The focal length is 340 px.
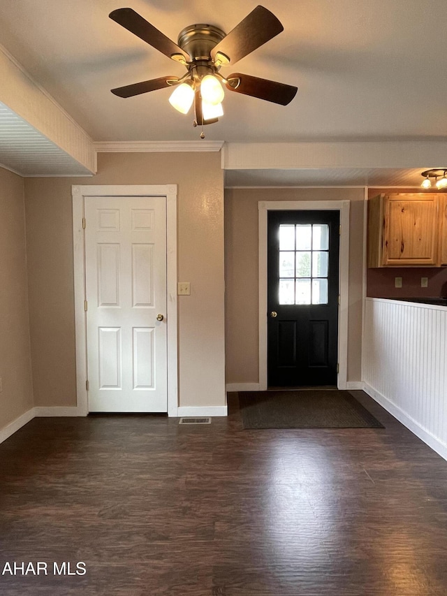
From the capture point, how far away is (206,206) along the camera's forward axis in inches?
123

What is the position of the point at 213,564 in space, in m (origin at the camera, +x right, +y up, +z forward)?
(-0.05, -1.25, 1.59)

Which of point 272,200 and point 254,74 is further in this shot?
point 272,200

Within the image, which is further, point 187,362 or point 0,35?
point 187,362

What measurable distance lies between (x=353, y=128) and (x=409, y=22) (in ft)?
3.87

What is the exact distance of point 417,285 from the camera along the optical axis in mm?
3875

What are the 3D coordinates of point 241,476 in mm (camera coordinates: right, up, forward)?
(118, -1184, 2260)

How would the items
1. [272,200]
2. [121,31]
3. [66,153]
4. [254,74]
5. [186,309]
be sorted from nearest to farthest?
[121,31] → [254,74] → [66,153] → [186,309] → [272,200]

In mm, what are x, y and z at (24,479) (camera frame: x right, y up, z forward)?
(-1313, -1200, 2246)

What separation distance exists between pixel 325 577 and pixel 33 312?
9.92 ft

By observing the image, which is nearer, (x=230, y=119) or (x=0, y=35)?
(x=0, y=35)

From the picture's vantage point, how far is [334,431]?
9.50 feet

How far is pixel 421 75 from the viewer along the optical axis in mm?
2004

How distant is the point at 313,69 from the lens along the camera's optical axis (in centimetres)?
194

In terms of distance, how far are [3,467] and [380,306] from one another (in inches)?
140

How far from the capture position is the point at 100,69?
194 centimetres

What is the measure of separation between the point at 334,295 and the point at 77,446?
2.98 m

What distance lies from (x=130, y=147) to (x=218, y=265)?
131 centimetres

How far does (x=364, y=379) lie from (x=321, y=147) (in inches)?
100

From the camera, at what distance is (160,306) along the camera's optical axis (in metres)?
3.18

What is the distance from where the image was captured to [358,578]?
1515 millimetres

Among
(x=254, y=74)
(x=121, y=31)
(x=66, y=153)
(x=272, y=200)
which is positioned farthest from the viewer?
(x=272, y=200)

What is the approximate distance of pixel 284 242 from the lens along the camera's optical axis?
3.88 m
